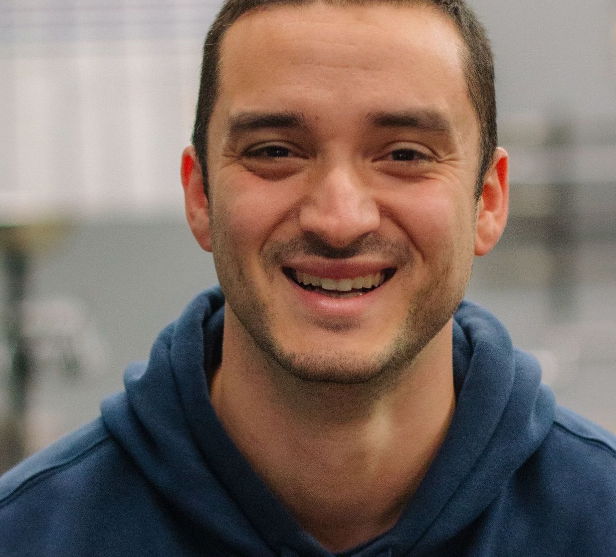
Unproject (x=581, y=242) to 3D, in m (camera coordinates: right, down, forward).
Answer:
(1.33, -0.18, 5.23)

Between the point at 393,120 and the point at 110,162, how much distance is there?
4385 mm

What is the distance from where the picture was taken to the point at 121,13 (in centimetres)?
514

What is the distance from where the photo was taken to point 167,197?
5.25 meters

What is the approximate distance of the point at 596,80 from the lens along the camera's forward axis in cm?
534

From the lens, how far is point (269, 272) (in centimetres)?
100

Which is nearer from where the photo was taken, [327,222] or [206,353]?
[327,222]

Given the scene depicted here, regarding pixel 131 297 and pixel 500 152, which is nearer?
pixel 500 152

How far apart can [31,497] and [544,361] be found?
14.1 ft

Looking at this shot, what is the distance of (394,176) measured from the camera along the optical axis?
3.31 ft

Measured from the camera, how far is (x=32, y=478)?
3.50 ft

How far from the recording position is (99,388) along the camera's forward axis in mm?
5221

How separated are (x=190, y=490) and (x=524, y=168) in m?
4.33

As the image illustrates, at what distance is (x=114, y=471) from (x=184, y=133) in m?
4.28

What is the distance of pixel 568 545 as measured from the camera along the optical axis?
106 cm

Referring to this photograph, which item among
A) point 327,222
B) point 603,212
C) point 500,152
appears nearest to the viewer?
point 327,222

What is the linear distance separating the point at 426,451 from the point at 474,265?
4.41m

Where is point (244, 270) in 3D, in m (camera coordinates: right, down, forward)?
(-0.06, -0.01, 1.01)

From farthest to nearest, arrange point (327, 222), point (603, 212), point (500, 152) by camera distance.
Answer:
1. point (603, 212)
2. point (500, 152)
3. point (327, 222)

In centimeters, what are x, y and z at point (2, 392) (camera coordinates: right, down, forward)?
(-148, 55, 510)

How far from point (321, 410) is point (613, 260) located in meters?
4.47

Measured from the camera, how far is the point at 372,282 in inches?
40.1

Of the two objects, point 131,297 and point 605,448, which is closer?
point 605,448
